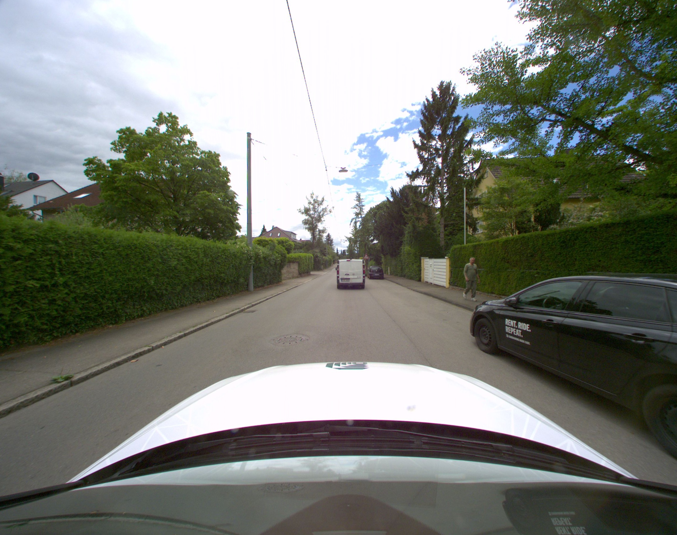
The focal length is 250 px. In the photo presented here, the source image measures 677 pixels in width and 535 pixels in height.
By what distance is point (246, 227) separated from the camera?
1463cm

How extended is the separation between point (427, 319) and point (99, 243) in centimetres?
806

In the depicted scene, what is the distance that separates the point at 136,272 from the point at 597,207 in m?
20.9

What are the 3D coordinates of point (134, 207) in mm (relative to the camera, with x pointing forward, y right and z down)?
(17107, -14093, -3892)

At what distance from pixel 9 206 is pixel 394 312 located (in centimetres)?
3181

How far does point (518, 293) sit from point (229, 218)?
17725mm

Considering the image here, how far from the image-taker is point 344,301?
10.5 meters

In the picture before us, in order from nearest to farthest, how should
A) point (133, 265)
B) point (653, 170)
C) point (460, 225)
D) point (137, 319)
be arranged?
point (653, 170), point (133, 265), point (137, 319), point (460, 225)

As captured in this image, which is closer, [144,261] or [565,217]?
[144,261]

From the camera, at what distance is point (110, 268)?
19.1ft

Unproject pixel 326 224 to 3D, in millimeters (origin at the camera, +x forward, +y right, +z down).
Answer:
(57375, -3870, -9196)

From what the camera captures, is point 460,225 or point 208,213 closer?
point 208,213

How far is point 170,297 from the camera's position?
824 centimetres

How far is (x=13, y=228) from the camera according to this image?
4.13 m

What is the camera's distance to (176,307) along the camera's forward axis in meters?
8.60

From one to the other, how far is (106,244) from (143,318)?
2.38 metres

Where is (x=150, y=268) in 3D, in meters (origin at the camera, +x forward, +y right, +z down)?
(6.99, -5.32, 0.07)

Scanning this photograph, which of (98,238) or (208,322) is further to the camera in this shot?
(208,322)

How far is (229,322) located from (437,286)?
13822mm

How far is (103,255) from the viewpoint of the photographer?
5.65m

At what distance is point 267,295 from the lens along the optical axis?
13344 millimetres

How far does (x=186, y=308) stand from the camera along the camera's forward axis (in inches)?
348

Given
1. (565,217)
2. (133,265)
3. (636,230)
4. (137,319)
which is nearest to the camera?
(636,230)
